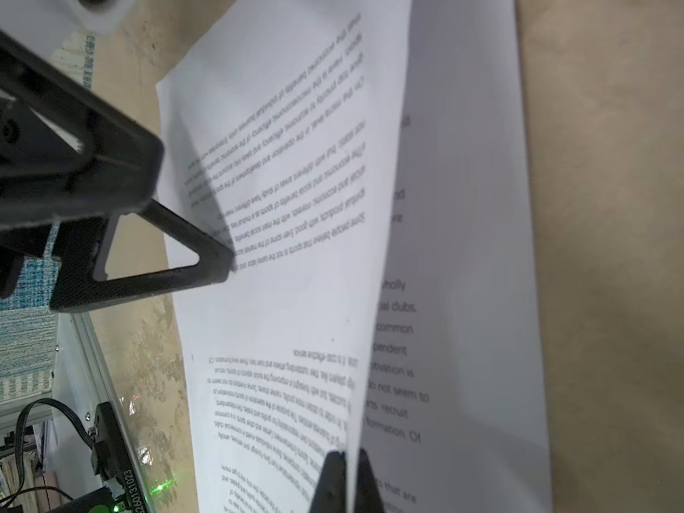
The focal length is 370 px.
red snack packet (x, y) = not in frame
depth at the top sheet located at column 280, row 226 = 15.5 centimetres
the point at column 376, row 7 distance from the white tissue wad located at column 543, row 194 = white tissue wad not visible
